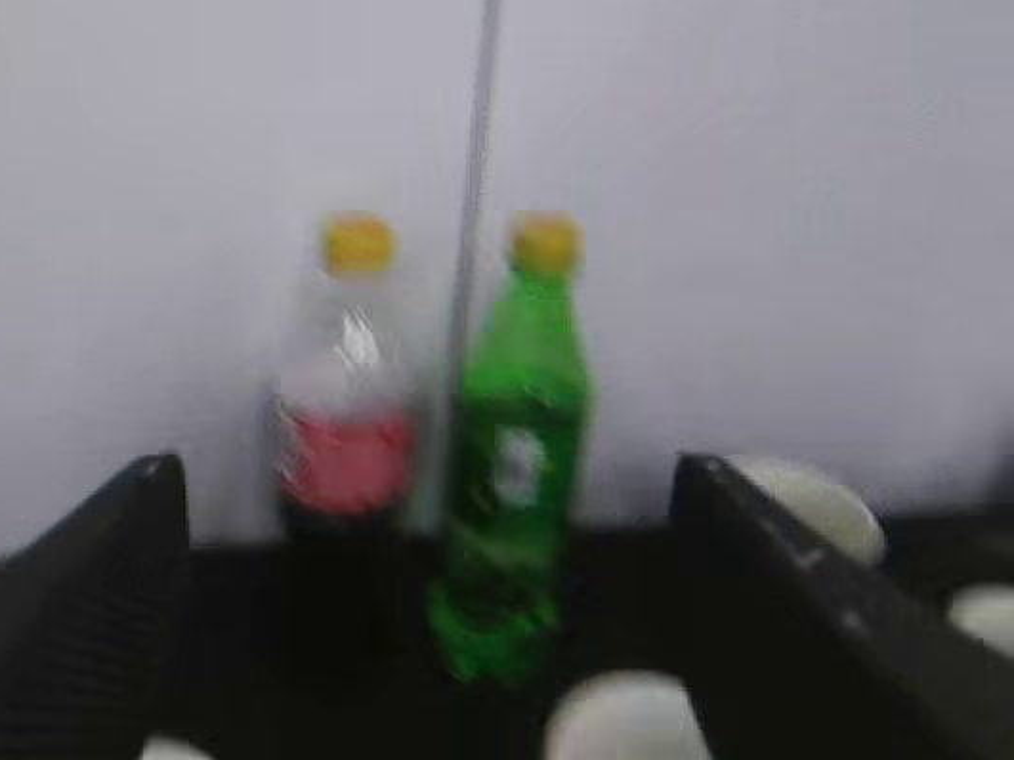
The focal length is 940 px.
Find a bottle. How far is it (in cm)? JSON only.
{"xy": [524, 396], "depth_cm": 44.7}
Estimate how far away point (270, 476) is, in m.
0.58
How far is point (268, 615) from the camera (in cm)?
53.3
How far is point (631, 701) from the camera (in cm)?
45.1
